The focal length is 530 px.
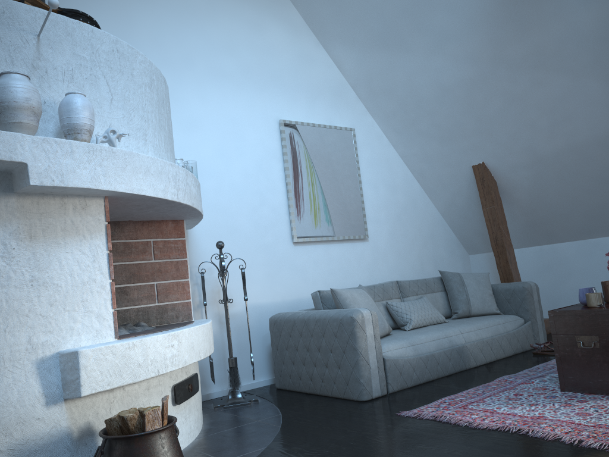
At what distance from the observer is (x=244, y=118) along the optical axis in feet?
15.9

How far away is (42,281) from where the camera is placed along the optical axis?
92.9 inches

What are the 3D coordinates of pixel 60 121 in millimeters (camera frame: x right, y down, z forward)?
(-1130, -498, 2446)

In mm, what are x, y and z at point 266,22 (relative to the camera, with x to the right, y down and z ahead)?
(-376, -2022, 5176)

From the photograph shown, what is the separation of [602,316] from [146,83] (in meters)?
2.99

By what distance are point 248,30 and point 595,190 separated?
11.9 feet

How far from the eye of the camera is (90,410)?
94.9 inches

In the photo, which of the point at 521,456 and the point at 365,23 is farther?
the point at 365,23

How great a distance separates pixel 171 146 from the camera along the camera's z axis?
3515mm

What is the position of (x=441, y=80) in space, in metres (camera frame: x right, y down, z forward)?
(1.32, -1.43, 5.08)

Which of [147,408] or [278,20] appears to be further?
[278,20]

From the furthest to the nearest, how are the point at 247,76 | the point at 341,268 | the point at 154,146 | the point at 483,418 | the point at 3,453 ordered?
1. the point at 341,268
2. the point at 247,76
3. the point at 154,146
4. the point at 483,418
5. the point at 3,453

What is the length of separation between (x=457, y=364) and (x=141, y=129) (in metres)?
2.90

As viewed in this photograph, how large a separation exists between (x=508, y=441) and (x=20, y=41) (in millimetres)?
2947

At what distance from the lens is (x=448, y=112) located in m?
5.30

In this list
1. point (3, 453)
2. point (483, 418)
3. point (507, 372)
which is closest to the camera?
point (3, 453)

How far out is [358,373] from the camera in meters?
3.55

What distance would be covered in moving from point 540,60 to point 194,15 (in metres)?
3.02

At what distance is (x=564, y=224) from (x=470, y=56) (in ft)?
6.71

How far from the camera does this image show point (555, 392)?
3.21 metres

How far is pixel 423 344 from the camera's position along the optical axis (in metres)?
4.01

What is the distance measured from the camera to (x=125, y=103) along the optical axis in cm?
293

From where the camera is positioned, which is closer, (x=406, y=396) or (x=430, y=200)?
(x=406, y=396)
